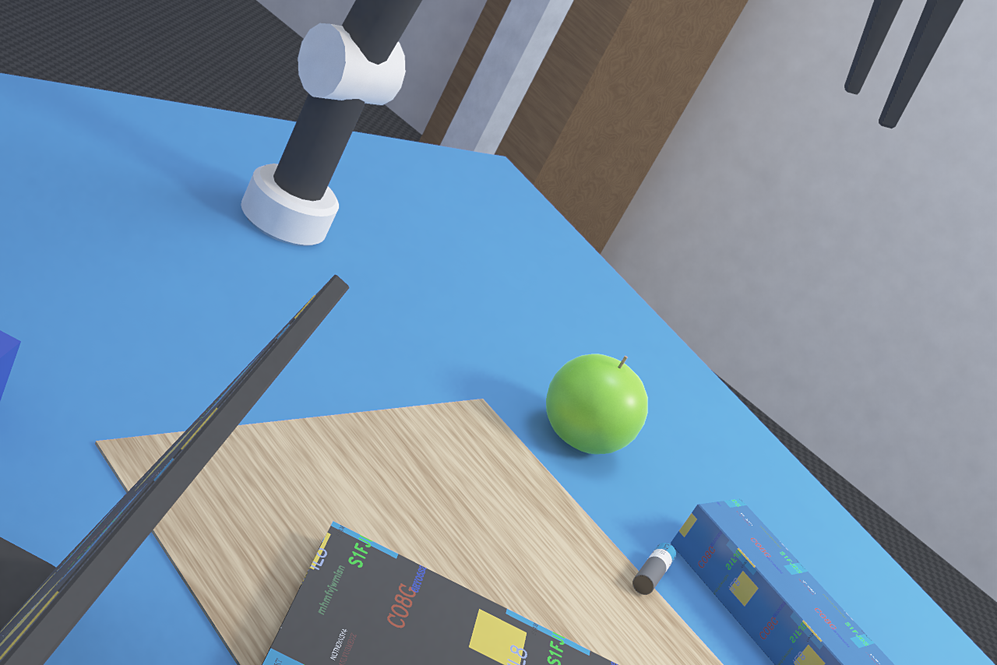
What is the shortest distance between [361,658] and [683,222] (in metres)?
2.93

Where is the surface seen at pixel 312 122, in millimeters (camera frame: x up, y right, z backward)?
(157, -139, -953)

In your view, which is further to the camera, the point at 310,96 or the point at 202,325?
the point at 310,96

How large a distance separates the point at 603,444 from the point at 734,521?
0.346 feet

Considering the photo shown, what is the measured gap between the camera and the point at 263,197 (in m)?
0.97

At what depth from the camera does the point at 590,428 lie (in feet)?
2.94

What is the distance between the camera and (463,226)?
1167mm

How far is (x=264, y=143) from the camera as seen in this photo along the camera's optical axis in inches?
44.02

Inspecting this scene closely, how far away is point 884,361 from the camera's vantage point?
10.537 feet

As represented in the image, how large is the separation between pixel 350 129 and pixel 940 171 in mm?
2421

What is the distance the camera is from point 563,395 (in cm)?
90.4

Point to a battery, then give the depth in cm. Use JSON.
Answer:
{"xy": [654, 568], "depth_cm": 82.2}

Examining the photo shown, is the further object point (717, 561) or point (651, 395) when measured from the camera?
point (651, 395)

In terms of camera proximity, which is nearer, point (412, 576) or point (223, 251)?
point (412, 576)

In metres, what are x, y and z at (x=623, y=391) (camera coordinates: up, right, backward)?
(-0.041, 0.088, -0.900)

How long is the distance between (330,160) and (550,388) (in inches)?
9.53

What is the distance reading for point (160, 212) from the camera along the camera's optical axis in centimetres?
93.9

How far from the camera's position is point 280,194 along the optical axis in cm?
97.2
